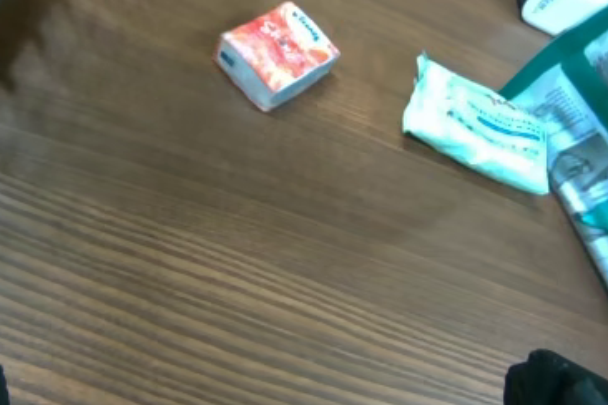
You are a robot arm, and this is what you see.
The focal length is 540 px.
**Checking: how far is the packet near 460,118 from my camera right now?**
390 mm from the camera.

